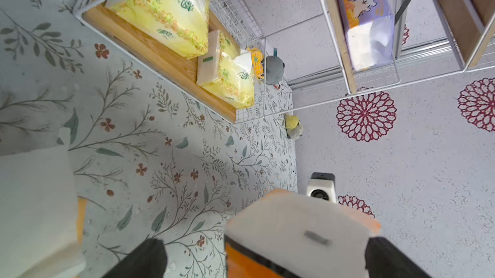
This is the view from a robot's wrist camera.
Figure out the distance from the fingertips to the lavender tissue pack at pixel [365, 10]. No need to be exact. Around 12 in, I'd say.
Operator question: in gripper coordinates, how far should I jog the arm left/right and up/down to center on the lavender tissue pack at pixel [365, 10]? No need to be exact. It's 5 in to the right and 3 in up.
